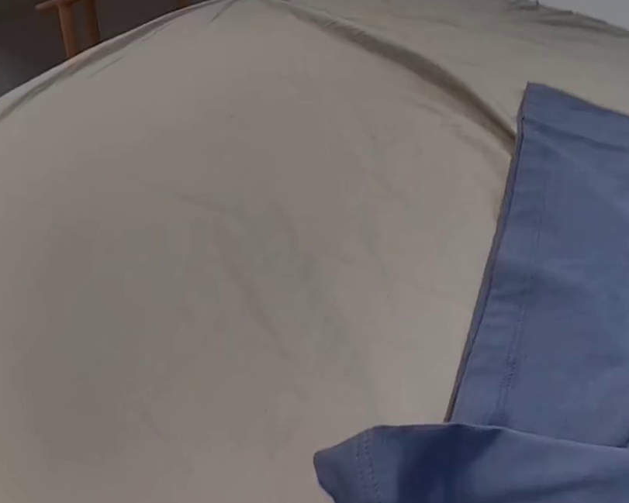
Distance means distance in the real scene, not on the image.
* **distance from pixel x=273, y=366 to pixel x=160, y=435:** 54mm.
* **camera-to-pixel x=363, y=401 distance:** 162mm.
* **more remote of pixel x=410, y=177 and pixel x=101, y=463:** Pixel x=410, y=177.
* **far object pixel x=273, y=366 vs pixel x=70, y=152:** Pixel x=70, y=152.
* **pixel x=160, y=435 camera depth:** 159mm.
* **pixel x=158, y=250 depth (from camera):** 245mm.
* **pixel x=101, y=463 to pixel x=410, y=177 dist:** 236mm.
